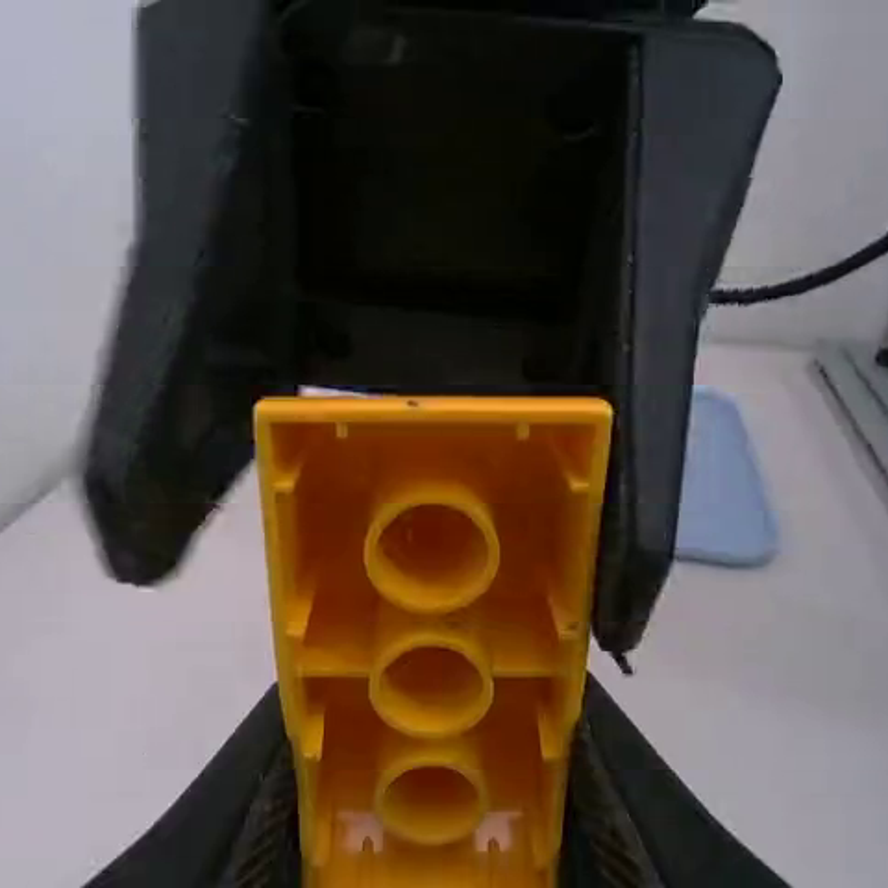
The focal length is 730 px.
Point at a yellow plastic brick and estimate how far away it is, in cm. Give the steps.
Location: (431, 522)
Opposite edges: (274, 642), (587, 642)
Apparent size = 587 - 274 = 313 px
Real size: about 3.3 cm
Depth = focal length * real size / apparent size = 730 * 3.3 / 313 = 7.7 cm
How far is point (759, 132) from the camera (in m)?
0.091
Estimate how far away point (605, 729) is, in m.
0.075
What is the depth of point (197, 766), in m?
0.373
